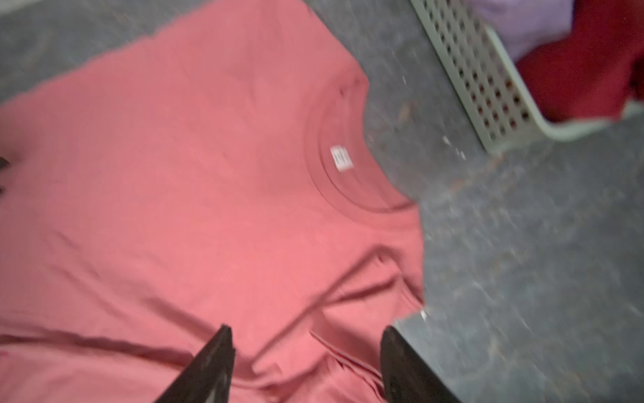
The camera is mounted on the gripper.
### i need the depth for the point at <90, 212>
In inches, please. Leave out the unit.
12.0

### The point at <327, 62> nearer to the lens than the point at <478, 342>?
No

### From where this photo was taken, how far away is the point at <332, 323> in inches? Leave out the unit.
10.5

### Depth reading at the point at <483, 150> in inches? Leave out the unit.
10.9

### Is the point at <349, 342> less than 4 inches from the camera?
No

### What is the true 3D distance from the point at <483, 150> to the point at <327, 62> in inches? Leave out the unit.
8.4

